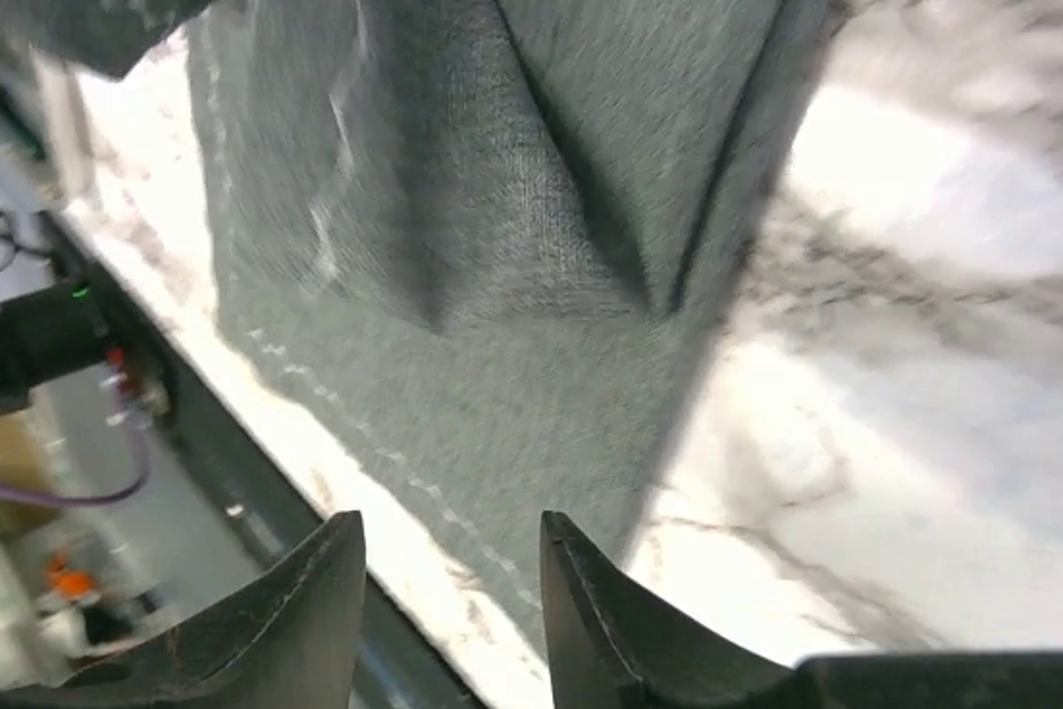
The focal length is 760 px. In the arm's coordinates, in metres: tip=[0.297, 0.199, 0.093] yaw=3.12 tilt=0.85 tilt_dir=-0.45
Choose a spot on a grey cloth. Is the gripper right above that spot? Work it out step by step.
Grey cloth: pixel (490, 176)
Where the gripper would land: (670, 395)
Offset right in the picture: about -0.049 m
Offset up in the picture: about 0.050 m
Picture right, in the arm's axes = (cos(yaw), sin(yaw)) = (cos(3.12), sin(3.12)) = (-1.000, 0.022)
Picture up, in the arm's axes = (-sin(yaw), cos(yaw)) = (-0.022, -1.000)
Move = offset right * picture right + offset up * picture up = -0.049 * (-1.000, 0.022) + 0.050 * (-0.022, -1.000) = (0.048, -0.051) m
New position = tip + move = (0.297, 0.199) + (0.048, -0.051) = (0.345, 0.148) m
Length of the move = sqrt(0.048^2 + (-0.051)^2) = 0.070 m
Lined up (within 0.02 m)? 0.070 >= 0.02, so no
